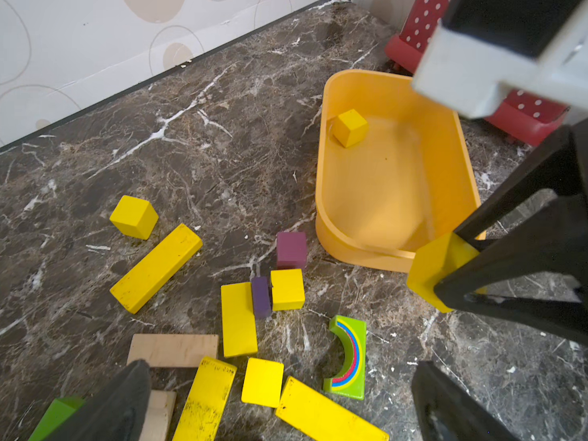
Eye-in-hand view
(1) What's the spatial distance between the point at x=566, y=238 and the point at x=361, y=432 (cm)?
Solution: 20.3 centimetres
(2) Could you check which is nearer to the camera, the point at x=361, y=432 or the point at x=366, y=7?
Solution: the point at x=361, y=432
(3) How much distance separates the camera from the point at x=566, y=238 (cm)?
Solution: 9.1 centimetres
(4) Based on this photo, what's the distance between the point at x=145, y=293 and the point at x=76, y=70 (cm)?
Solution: 33.0 centimetres
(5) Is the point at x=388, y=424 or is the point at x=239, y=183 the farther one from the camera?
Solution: the point at x=239, y=183
